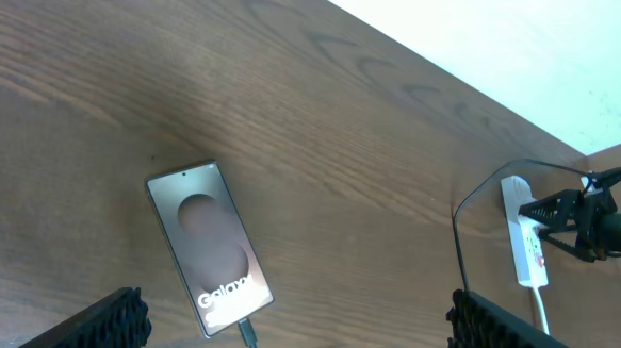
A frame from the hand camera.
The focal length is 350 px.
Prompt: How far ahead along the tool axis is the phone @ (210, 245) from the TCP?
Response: About 21.2 cm, forward only.

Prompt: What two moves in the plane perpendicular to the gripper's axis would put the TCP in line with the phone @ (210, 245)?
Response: Move 9.5 cm to the left and 13.1 cm down.

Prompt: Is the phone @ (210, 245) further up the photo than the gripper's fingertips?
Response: Yes.

